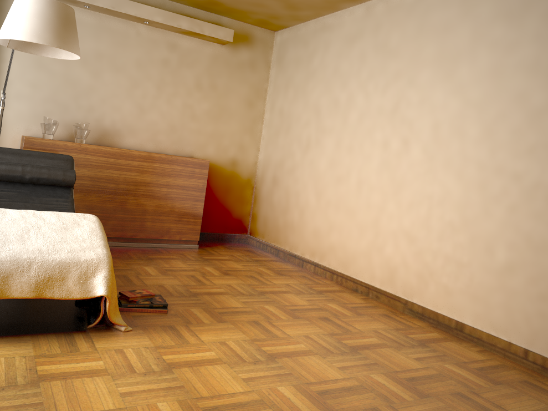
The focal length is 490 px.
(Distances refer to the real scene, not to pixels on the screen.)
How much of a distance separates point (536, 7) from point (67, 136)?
3979 millimetres

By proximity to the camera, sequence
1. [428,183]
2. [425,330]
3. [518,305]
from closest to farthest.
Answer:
[518,305] → [425,330] → [428,183]

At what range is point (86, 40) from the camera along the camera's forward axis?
4549 mm

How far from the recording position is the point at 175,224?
4.80 metres

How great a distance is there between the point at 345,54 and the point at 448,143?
1519 millimetres

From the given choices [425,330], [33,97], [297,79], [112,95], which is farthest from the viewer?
[297,79]

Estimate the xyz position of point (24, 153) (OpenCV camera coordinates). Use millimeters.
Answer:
(-1829, -378, 3560)

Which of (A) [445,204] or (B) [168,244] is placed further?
(B) [168,244]

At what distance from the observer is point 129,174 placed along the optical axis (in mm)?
4510

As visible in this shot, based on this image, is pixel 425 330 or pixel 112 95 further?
pixel 112 95

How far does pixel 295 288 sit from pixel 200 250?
1372 millimetres

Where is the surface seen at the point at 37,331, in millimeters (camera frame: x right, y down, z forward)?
(-1119, 595, 2381)

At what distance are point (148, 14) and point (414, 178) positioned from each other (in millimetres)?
2942

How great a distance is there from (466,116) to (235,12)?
111 inches

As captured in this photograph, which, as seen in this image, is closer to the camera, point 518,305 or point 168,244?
point 518,305

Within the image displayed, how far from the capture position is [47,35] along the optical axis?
2.58 meters

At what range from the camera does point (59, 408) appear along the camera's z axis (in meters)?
1.76

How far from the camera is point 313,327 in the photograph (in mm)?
3011

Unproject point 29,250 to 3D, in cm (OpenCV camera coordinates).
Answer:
(-115, 21, 232)

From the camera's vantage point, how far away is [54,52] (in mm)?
2967

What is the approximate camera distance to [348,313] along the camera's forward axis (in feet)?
11.2

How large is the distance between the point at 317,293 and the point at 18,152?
8.05 feet

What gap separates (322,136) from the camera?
4630mm
